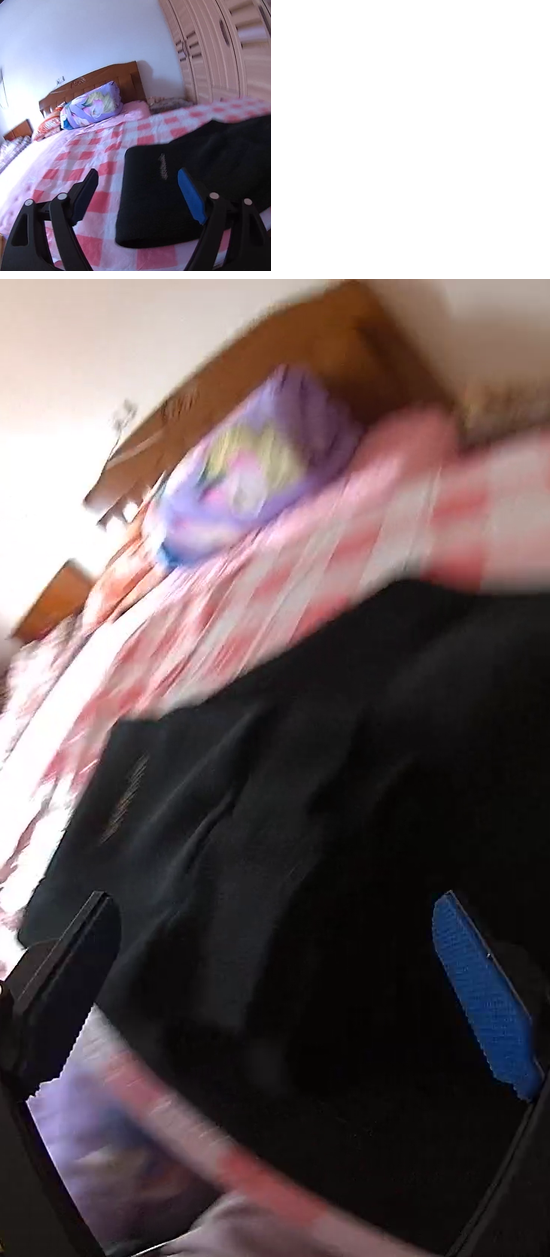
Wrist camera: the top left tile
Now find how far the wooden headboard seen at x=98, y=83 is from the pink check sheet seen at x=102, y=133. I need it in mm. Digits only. 1324
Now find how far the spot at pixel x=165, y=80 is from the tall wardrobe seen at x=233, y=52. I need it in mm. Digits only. 1238
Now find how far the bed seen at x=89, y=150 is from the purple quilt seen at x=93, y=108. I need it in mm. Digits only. 808
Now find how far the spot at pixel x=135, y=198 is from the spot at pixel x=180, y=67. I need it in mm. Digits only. 1894
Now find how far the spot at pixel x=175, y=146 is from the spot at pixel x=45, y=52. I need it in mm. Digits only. 2555
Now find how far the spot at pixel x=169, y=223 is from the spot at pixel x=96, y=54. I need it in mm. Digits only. 2056
